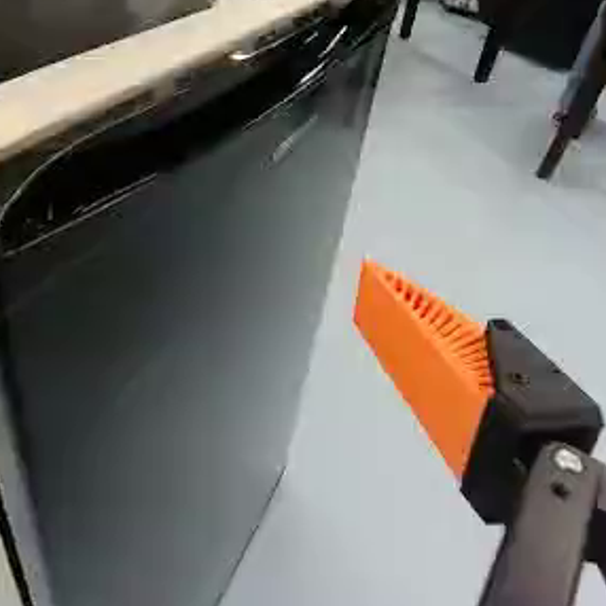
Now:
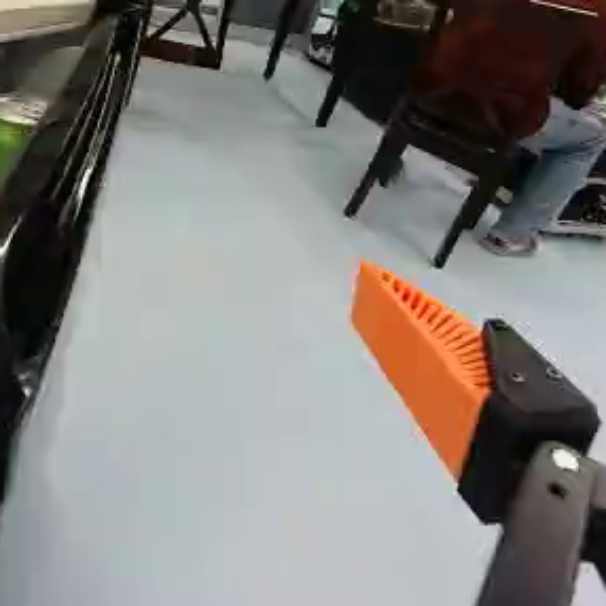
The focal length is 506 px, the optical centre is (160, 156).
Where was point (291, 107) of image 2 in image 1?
[440, 65]
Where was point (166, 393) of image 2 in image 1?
[387, 387]
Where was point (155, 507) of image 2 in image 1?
[409, 509]
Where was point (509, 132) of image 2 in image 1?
out of view
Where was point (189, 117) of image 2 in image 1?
hidden
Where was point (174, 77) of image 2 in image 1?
hidden
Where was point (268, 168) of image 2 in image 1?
[432, 136]
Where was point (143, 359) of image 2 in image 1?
[353, 352]
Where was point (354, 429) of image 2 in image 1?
out of view
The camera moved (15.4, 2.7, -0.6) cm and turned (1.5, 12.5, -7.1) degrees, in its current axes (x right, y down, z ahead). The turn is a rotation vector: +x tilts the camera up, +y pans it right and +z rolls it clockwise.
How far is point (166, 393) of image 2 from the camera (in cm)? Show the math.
In image 1: (387, 387)
Lens distortion: small
With the camera's turn undone = (387, 387) rotated by (-1.5, -12.5, 7.1) degrees = (238, 406)
Disparity in x = 238 - 166 = 72 px
Pixels from centre = 238 - 160 = 78 px
Depth = (focal length × move right - pixels from centre × move ahead) / disparity = (506 × 15.4 - 78 × (-0.6)) / 72 = (7792.4 - (-46.8)) / 72 = 7839.2 / 72 = 108.9 cm
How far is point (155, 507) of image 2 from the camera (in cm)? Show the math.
In image 1: (409, 509)
Lens distortion: small
With the camera's turn undone = (409, 509) rotated by (-1.5, -12.5, 7.1) degrees = (244, 524)
Disparity in x = 244 - 155 = 89 px
Pixels from centre = 244 - 160 = 84 px
Depth = (focal length × move right - pixels from centre × move ahead) / disparity = (506 × 15.4 - 84 × (-0.6)) / 89 = (7792.4 - (-50.4)) / 89 = 7842.8 / 89 = 88.1 cm
